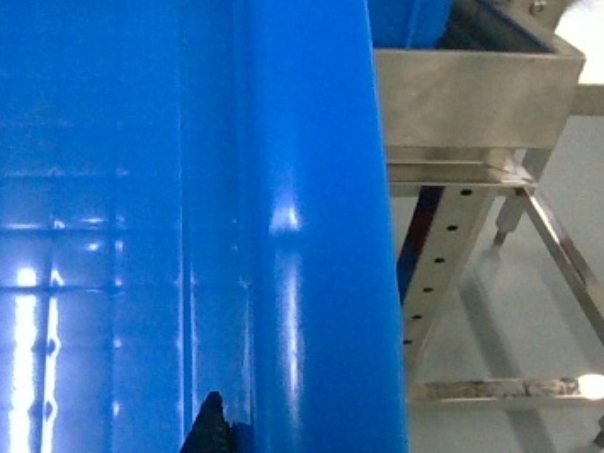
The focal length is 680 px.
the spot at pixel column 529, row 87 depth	0.521 m
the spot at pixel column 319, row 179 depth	0.078 m
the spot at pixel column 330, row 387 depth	0.071 m
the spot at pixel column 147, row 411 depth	0.216 m
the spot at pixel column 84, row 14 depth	0.266 m
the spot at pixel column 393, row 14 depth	0.467 m
